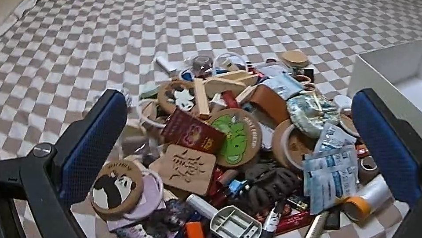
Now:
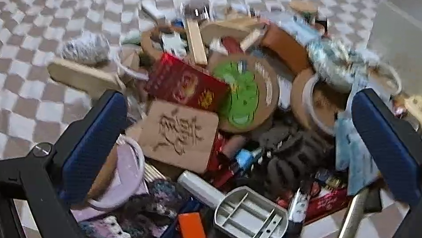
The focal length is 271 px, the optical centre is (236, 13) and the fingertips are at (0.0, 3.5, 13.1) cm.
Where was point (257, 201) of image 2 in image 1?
[240, 215]
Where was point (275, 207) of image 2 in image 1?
[253, 220]
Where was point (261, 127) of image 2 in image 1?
[248, 163]
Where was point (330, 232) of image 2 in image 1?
out of view
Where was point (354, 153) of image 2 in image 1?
[314, 185]
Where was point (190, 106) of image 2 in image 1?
[195, 149]
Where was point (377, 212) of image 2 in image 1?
[335, 229]
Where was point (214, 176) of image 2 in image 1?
[212, 197]
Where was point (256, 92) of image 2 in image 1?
[245, 138]
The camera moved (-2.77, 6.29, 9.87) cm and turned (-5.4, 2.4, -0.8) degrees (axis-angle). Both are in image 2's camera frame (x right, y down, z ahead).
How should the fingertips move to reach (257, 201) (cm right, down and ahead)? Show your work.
Same point in image 1: (240, 215)
Lens distortion: too large to triangulate
Estimated depth ≈ 19.8 cm
Right of the camera ≈ 1.9 cm
Down from the camera ≈ 16.6 cm
From the fingertips = (right, down, depth) − fingertips = (1.9, 16.6, 19.8) − (0.0, 3.5, 13.1) = (1.9, 13.1, 6.7) cm
Would the fingertips close on that exact spot? no
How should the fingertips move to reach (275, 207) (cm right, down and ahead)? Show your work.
Same point in image 1: (253, 220)
Lens distortion: too large to triangulate
Estimated depth ≈ 19.0 cm
Right of the camera ≈ 3.4 cm
Down from the camera ≈ 16.8 cm
From the fingertips = (right, down, depth) − fingertips = (3.4, 16.8, 19.0) − (0.0, 3.5, 13.1) = (3.4, 13.3, 5.9) cm
Would the fingertips close on that exact spot? no
